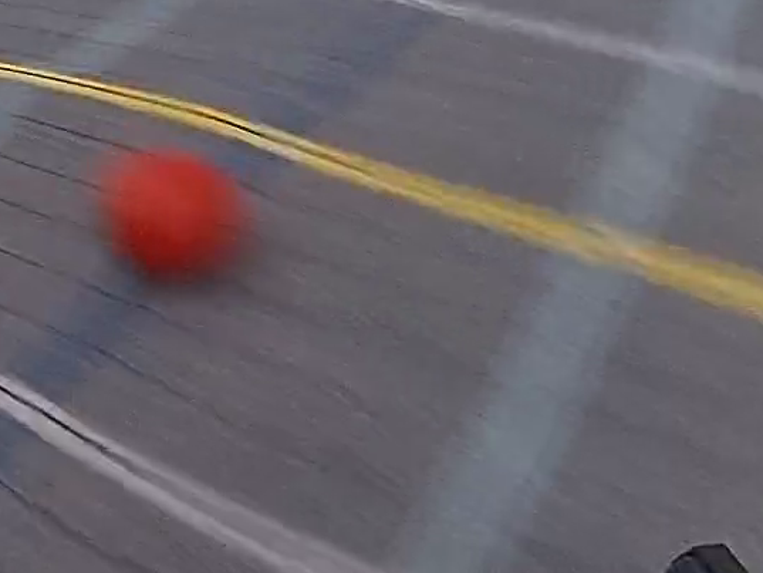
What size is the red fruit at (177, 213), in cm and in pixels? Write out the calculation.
True span ≈ 3.6 cm
Endpoints: (105, 213), (245, 213)
Span in the image = 245 - 105 = 140 px
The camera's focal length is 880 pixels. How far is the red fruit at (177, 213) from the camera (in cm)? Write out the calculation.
Distance = focal length × true span / span in the image = 880 × 3.6 / 140 = 22.6 cm
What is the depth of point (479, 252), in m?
0.22
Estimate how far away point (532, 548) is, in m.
0.16
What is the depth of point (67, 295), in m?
0.23
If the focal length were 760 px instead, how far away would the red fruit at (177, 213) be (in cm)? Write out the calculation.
Distance = focal length × true span / span in the image = 760 × 3.6 / 140 = 19.5 cm
